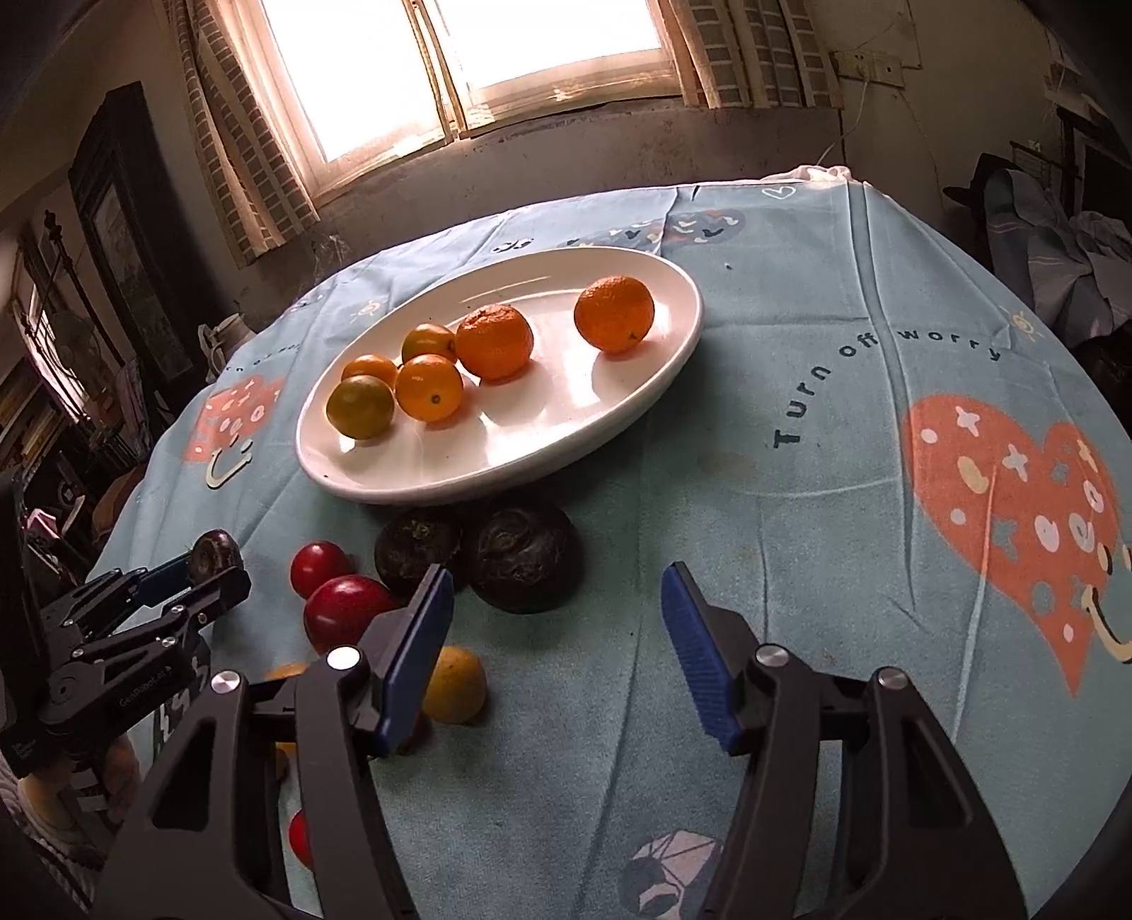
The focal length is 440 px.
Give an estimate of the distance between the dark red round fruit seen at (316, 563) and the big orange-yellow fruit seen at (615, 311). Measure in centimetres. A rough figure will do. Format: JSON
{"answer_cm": 19}
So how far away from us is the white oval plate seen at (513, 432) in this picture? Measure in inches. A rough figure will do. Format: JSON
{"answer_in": 8}
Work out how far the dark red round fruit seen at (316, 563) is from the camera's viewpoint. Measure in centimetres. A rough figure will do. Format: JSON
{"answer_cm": 17}
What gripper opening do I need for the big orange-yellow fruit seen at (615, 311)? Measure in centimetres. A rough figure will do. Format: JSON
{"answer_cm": 4}
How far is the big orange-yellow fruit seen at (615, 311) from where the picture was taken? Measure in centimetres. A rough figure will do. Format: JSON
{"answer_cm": 22}
